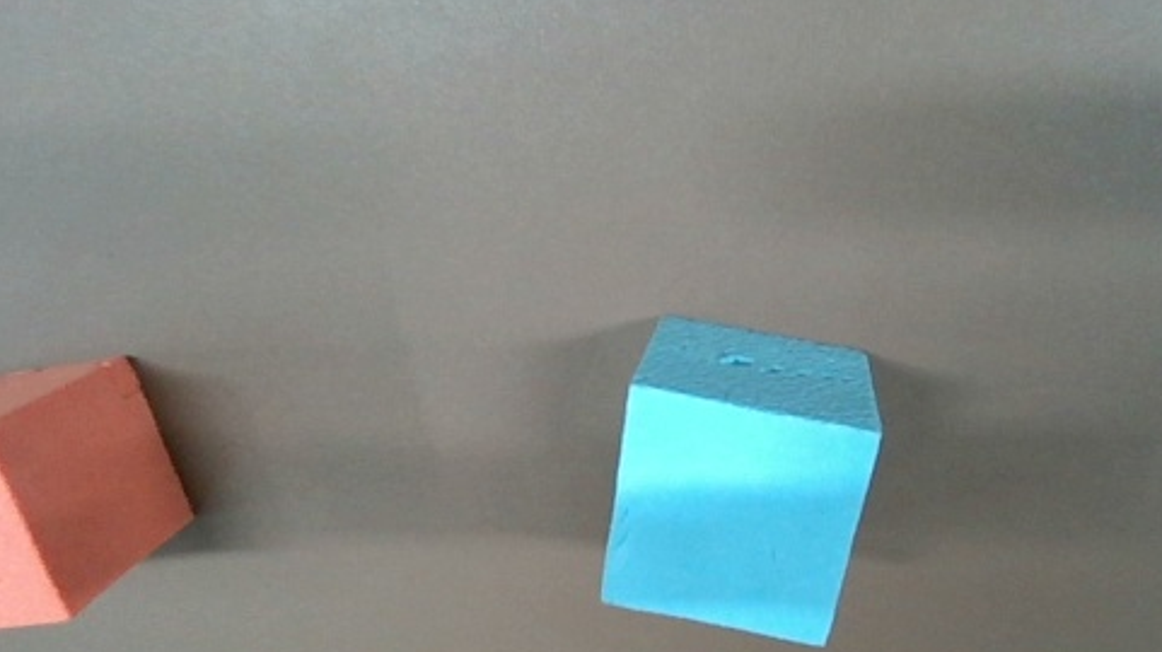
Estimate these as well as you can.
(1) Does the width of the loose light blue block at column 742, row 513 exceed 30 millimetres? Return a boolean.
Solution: True
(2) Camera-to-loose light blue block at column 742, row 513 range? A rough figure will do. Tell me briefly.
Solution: It's roughly 226 millimetres from the lens.
